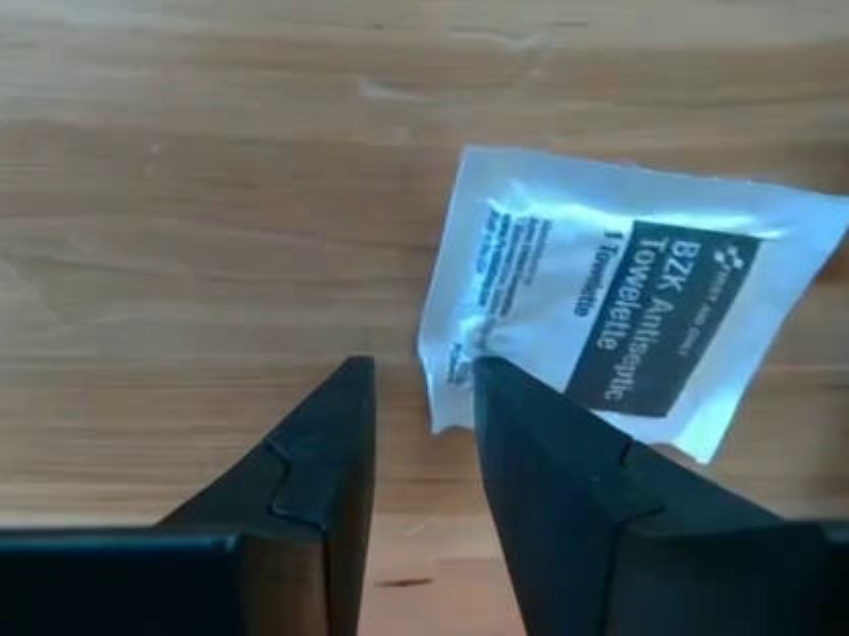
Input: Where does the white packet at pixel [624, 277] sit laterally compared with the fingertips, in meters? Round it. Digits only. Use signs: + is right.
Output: 0.03
